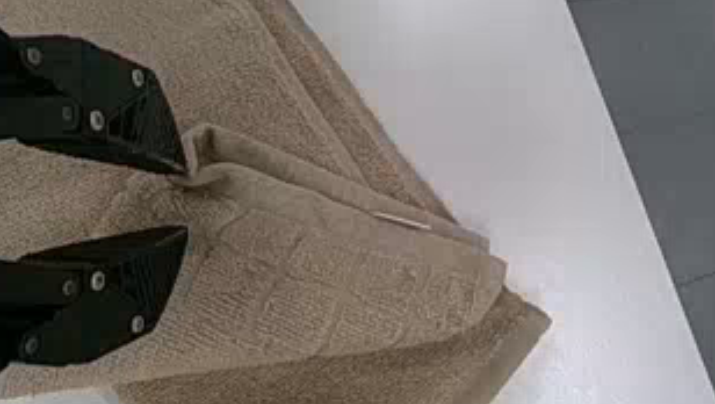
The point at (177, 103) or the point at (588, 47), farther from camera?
The point at (588, 47) is further away.

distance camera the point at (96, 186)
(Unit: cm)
22cm from the camera.

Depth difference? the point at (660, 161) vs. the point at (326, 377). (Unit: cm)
By about 116cm.

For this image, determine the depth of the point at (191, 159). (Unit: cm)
The point at (191, 159) sits about 22cm away.

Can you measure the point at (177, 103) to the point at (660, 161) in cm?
Roughly 147cm.

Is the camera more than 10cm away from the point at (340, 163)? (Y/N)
Y

